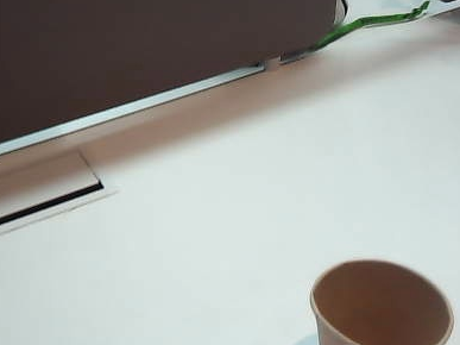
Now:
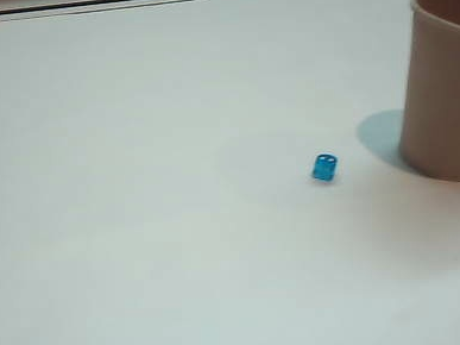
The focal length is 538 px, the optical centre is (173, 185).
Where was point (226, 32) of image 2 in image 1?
[144, 241]
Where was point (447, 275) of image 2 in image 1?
out of view
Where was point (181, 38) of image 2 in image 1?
[103, 259]
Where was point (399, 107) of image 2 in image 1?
[316, 329]
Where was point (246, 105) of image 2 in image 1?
out of view
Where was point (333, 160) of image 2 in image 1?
out of view
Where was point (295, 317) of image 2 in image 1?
out of view
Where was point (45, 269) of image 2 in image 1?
out of view
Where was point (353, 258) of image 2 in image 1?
out of view
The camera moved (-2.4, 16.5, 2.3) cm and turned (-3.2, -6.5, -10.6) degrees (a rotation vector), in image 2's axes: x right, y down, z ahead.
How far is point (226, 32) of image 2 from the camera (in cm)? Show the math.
In image 1: (144, 241)
Lens distortion: small
Without the rotation = (144, 241) rotated by (3.2, 6.5, 10.6) degrees = (198, 210)
Disparity in y = 210 - 32 = 178 px
Pixels from centre = 210 - 185 = 25 px
Depth = (focal length * move down - pixels from centre * move ahead) / disparity = (538 * 16.5 - 25 * 2.3) / 178 = (8877 - 57.5) / 178 = 8819.5 / 178 = 49.5 cm
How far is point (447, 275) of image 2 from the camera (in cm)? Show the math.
In image 1: out of view, so can't triangulate
Estimated depth ~ 26.1 cm
